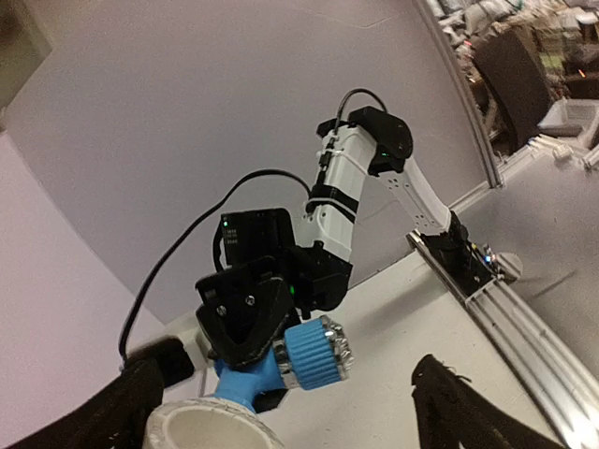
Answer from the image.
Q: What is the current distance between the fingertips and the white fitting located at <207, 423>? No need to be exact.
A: 31 mm.
